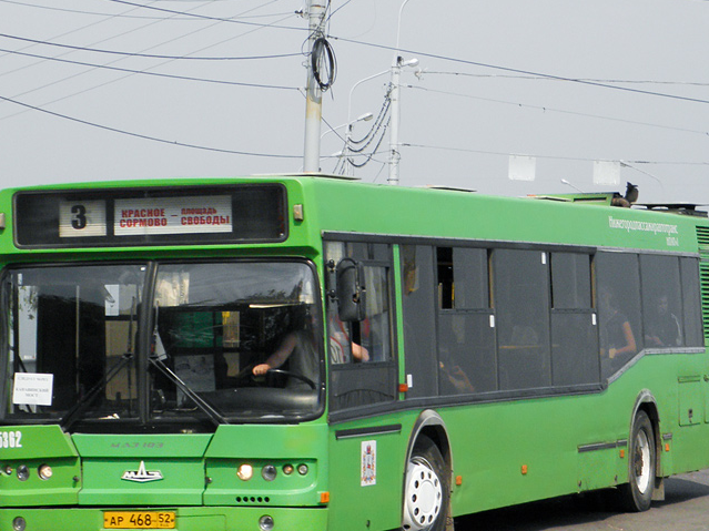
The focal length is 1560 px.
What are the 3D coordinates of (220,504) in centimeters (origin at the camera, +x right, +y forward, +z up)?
(-91, 1055, -162)

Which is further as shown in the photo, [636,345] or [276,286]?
[636,345]

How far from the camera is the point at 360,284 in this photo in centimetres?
1138

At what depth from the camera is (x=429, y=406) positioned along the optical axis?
484 inches

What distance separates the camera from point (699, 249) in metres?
18.7

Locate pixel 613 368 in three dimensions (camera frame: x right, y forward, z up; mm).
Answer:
(2610, 15830, -1042)

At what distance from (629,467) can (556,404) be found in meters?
2.09

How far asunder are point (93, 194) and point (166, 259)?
30.3 inches

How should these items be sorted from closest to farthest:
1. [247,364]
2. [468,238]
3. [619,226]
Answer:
1. [247,364]
2. [468,238]
3. [619,226]

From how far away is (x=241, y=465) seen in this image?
10576 millimetres

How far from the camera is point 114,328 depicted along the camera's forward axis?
10.8 m

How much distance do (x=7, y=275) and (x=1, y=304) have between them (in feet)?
0.76

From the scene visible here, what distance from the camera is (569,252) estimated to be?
15071 millimetres

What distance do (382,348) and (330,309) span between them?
937 mm

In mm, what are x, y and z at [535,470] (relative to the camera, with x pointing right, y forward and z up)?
(1631, 14139, -1852)

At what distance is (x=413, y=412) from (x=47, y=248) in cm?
308

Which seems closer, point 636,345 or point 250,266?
point 250,266

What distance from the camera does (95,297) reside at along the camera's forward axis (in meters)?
10.9

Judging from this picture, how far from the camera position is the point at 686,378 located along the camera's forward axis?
58.8 feet

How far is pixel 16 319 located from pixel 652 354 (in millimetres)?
8170

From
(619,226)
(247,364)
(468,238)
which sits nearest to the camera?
(247,364)

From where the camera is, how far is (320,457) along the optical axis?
415 inches

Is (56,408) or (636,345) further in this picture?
(636,345)
